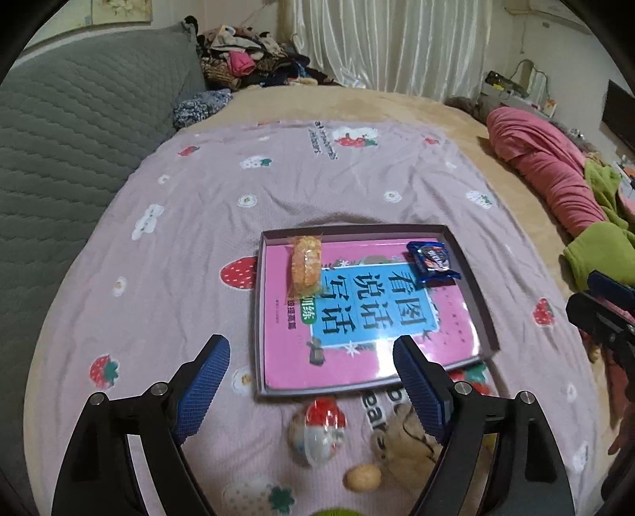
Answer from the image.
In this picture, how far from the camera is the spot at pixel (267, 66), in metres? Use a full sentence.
The camera depth at the spot at pixel (267, 66) is 1.168 m.
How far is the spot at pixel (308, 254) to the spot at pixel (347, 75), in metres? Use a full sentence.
The spot at pixel (308, 254) and the spot at pixel (347, 75) are 2.239 m apart.
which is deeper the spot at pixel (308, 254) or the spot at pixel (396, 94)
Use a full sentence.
In this photo, of the spot at pixel (308, 254) and the spot at pixel (396, 94), the more distant one is the spot at pixel (396, 94).
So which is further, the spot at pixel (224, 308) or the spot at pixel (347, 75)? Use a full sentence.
Checking the spot at pixel (224, 308) against the spot at pixel (347, 75), the farther from the camera turns out to be the spot at pixel (347, 75).
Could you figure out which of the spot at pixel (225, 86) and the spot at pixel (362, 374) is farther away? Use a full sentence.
When the spot at pixel (225, 86) and the spot at pixel (362, 374) are compared by camera distance, the farther is the spot at pixel (225, 86).
